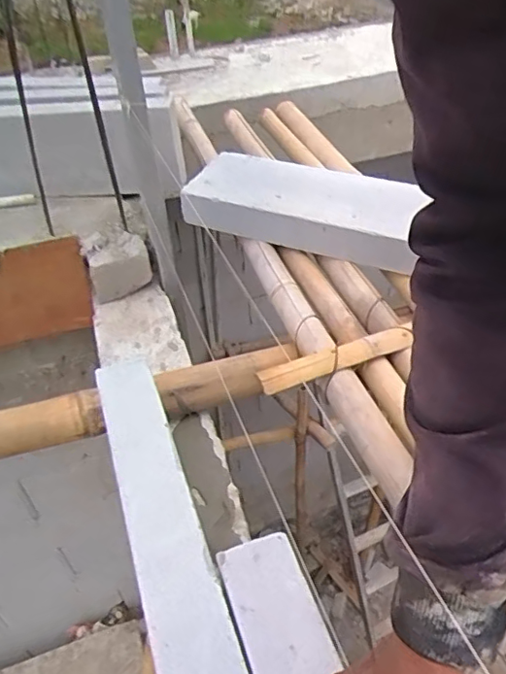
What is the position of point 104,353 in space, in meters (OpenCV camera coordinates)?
(-0.292, 0.032, 1.093)

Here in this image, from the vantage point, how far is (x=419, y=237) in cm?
31.7

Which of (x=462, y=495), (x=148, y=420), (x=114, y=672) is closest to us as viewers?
(x=462, y=495)

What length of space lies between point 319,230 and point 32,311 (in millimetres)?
673

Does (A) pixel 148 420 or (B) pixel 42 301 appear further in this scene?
(B) pixel 42 301

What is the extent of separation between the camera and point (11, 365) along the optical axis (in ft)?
4.268

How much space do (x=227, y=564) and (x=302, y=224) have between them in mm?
691

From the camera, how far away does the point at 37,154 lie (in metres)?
1.093

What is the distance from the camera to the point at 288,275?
41.36 inches

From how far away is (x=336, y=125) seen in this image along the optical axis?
2043 millimetres

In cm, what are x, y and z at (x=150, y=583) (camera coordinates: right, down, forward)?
(-9.6, 23.1, 51.2)

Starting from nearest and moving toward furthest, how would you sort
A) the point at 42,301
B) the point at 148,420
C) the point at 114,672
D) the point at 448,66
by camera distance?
the point at 448,66 → the point at 148,420 → the point at 42,301 → the point at 114,672

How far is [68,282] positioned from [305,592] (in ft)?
3.215

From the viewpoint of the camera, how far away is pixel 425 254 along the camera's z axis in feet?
1.018

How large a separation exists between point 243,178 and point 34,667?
5.982 feet

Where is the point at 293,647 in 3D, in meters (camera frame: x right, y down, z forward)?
(0.036, 0.270, 0.473)

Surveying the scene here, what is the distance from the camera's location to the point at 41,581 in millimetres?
1914

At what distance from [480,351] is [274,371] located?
1.851 feet

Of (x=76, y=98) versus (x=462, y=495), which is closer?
(x=462, y=495)

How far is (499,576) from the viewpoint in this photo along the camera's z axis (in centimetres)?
29.7

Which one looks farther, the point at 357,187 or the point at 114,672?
the point at 114,672

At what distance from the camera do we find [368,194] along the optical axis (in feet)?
3.532

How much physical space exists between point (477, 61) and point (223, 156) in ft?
3.581
